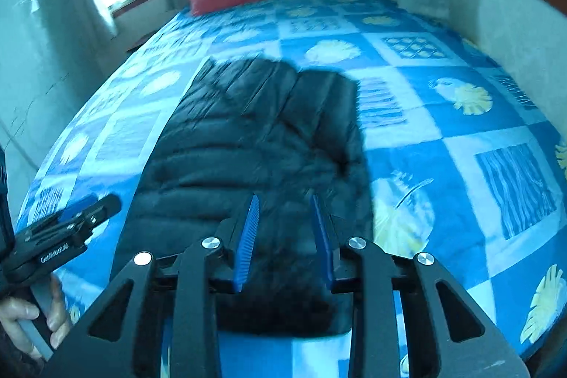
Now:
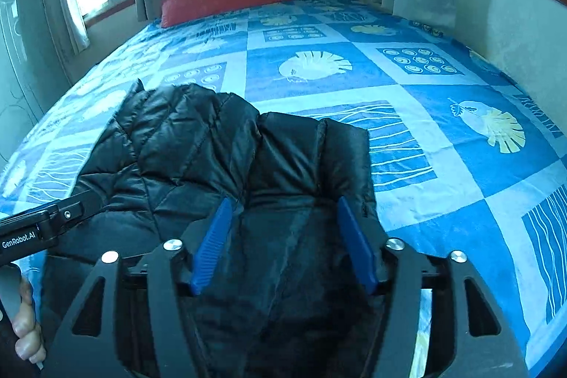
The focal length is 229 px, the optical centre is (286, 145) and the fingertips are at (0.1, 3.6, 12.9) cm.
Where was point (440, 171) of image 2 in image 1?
[411, 120]
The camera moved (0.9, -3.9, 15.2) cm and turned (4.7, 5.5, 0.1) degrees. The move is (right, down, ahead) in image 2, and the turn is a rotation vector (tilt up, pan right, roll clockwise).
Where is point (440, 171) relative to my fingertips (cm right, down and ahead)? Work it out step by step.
Same point in image 1: (411, 120)
Lens distortion: too large to triangulate
Estimated depth ≈ 19.8 cm
Right of the camera ≈ 16.1 cm
Down from the camera ≈ 2.7 cm
Offset = (right, down, depth) - fingertips = (16.1, 2.7, 19.8) - (0.1, 3.6, 12.9) = (16.0, -0.9, 6.9) cm
Between the fingers? no
